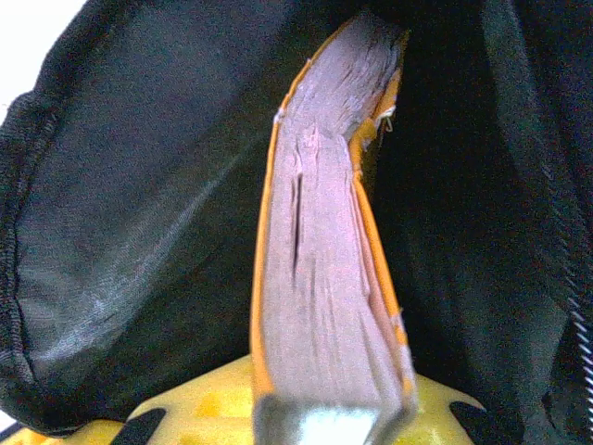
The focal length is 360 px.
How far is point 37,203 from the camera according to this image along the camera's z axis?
0.101 m

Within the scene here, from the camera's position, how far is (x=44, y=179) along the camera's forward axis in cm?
10.2
